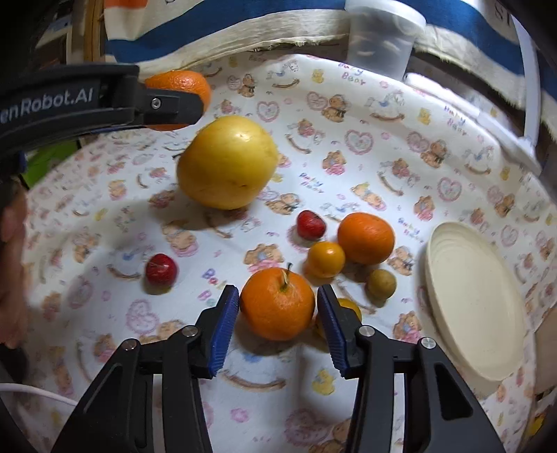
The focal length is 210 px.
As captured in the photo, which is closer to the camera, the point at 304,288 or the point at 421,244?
the point at 304,288

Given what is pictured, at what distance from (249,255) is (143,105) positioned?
131mm

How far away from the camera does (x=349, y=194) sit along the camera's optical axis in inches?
9.55

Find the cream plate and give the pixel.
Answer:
[477,307]

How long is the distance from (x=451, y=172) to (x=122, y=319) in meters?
0.357

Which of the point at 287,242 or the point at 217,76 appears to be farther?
the point at 217,76

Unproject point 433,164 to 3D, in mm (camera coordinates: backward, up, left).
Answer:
(-196, 83, -185)

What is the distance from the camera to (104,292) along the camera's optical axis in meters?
0.126

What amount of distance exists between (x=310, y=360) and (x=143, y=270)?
142 mm

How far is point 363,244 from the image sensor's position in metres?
0.150

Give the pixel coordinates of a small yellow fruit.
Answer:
(351,305)

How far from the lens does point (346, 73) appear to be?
18.4 cm

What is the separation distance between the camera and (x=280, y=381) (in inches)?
4.26

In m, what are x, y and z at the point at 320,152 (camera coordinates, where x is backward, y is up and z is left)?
(-0.261, 0.107, -0.055)

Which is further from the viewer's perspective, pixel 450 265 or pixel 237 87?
pixel 237 87

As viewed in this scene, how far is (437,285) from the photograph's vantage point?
15.9 centimetres

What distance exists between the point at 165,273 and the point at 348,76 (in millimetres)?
266

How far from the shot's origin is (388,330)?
0.442 ft

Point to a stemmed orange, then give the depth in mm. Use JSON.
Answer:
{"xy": [277, 303], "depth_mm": 108}

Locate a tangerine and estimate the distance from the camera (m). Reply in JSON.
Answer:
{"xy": [366, 238], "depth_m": 0.150}

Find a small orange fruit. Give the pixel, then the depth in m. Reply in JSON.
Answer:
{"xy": [326, 259], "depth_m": 0.148}

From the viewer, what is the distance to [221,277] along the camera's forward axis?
153mm
